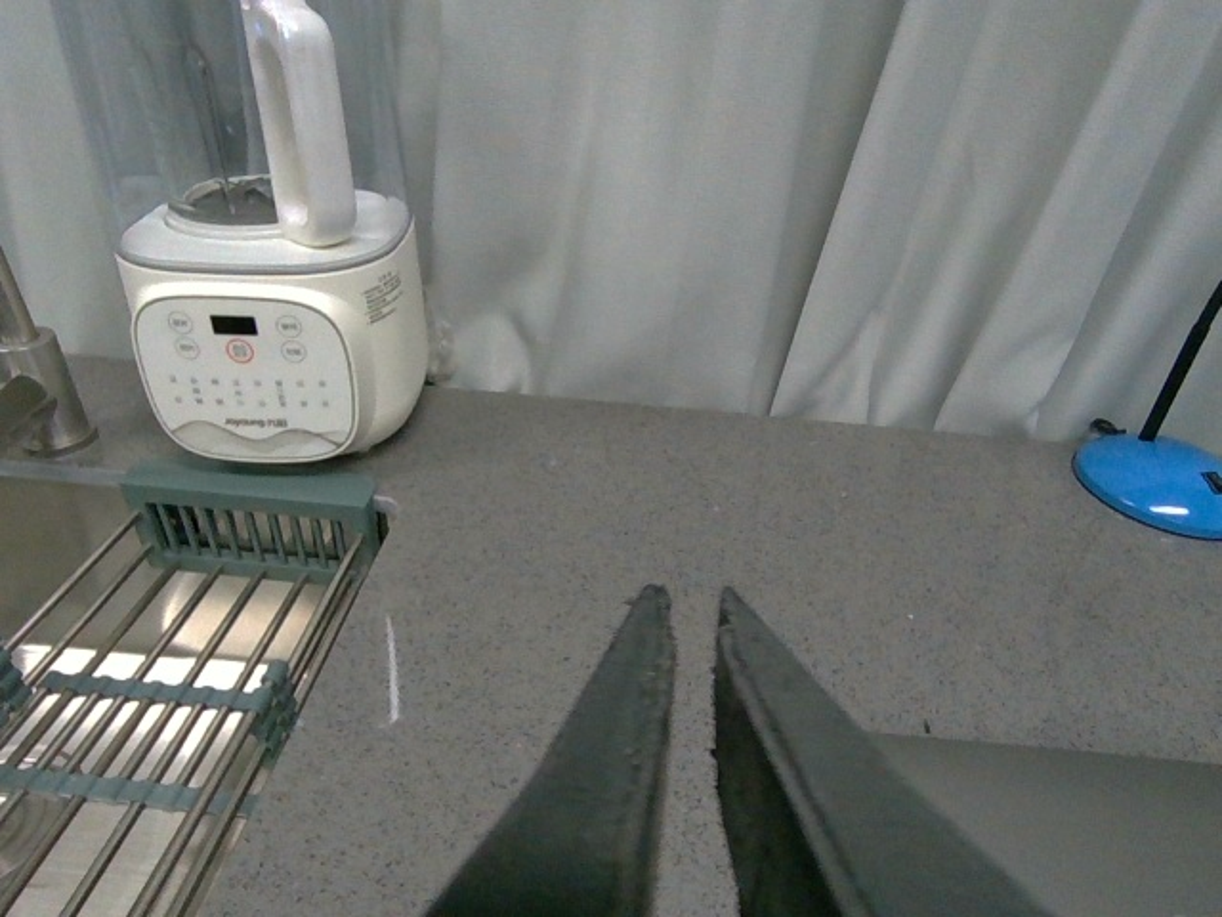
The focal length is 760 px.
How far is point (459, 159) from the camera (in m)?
0.65
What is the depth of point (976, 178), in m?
0.62
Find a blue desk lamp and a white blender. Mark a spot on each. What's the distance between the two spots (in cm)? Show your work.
Blue desk lamp: at (1156, 478), depth ≈ 64.2 cm
White blender: at (273, 268), depth ≈ 51.7 cm
Gap across the image ≈ 70.9 cm
Depth gap = 64.2 - 51.7 = 12.5 cm
Straight-line distance = √(gap across the image² + depth gap²) = √(70.9² + 12.5²) = 72.0 cm
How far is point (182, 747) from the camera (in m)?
0.45
